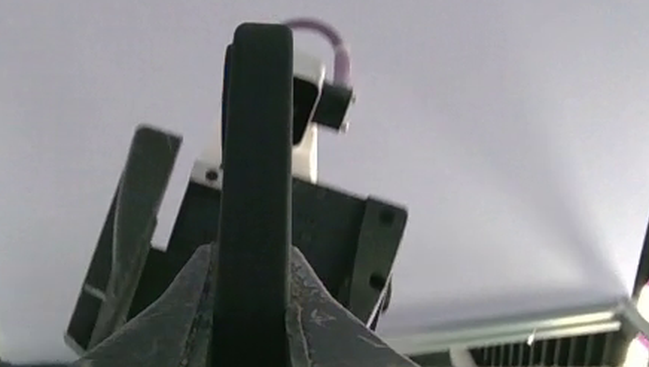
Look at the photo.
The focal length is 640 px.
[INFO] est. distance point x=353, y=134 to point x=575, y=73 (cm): 27.7
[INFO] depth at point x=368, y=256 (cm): 28.6
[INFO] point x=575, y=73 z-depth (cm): 80.5
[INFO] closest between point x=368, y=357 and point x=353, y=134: point x=368, y=357
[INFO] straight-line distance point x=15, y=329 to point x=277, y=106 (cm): 91.0
